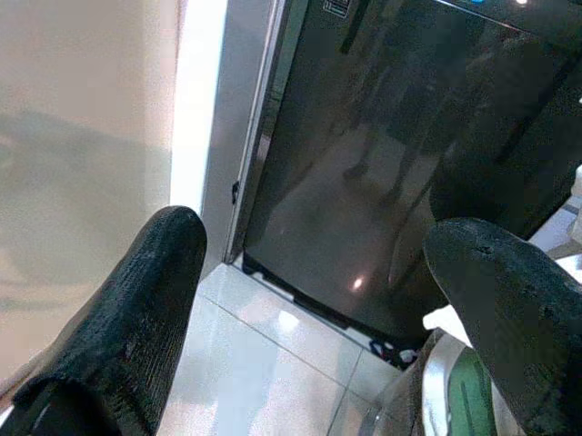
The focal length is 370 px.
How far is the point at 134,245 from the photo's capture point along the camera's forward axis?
78mm

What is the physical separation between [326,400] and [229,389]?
0.23m

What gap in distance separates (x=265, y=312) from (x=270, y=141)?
0.44 metres

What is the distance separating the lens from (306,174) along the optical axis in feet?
2.72

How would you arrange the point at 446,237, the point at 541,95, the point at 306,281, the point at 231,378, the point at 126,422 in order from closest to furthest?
1. the point at 126,422
2. the point at 446,237
3. the point at 541,95
4. the point at 231,378
5. the point at 306,281

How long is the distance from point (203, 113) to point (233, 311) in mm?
514

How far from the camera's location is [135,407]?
0.06 metres

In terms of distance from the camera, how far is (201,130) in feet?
2.23

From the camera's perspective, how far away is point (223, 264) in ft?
3.41

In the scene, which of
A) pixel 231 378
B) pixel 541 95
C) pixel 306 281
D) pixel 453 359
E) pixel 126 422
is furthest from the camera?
pixel 306 281

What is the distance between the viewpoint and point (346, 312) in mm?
1008

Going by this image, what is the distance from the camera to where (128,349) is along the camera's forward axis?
2.26 inches

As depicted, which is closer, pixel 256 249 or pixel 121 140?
pixel 121 140

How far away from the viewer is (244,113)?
0.74 metres

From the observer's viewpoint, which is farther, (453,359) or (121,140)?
(121,140)

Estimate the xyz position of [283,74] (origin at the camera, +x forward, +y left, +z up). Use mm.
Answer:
(725, 17, 276)

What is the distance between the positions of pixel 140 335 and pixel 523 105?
0.68 metres

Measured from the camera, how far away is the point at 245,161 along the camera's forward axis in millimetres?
846

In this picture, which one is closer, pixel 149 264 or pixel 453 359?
pixel 149 264

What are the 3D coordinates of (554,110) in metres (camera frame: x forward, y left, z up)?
(0.565, -0.402, 0.162)

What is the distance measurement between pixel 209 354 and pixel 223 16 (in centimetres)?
69.8

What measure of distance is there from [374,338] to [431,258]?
0.99 metres

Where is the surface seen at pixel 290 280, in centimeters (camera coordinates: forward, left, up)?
(101.4, 0.4, -17.8)
